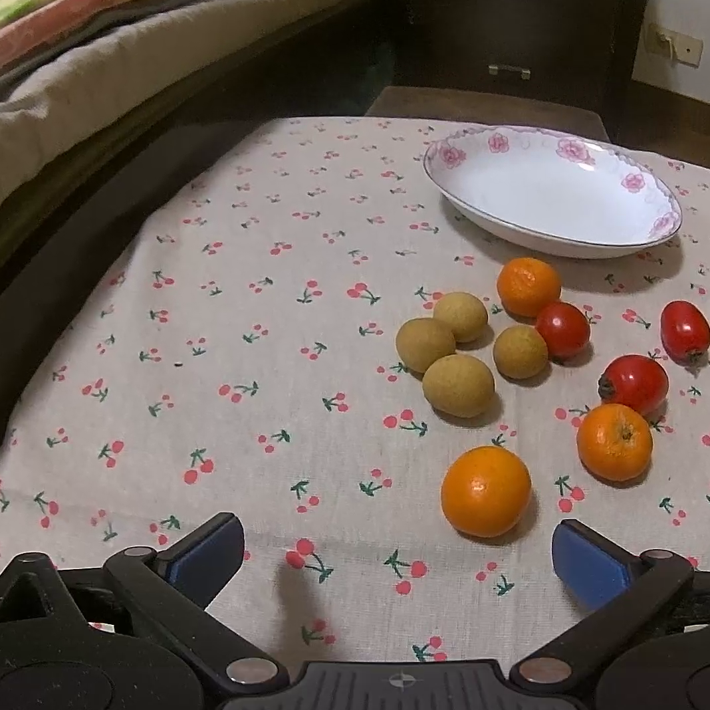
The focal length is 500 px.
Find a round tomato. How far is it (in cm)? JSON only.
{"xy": [633, 381], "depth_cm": 20.7}
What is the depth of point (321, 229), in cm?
30.6
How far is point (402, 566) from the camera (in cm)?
18.1
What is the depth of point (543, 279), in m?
0.246
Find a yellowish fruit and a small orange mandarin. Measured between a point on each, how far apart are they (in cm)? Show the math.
Yellowish fruit: pixel (456, 384), depth ≈ 20.7 cm
Small orange mandarin: pixel (486, 489), depth ≈ 17.1 cm
Difference across the image ≈ 3.9 cm
Depth difference = 20.7 - 17.1 = 3.6 cm
Total distance = √(difference across the image² + depth difference²) = √(3.9² + 3.6²) = 5.3 cm
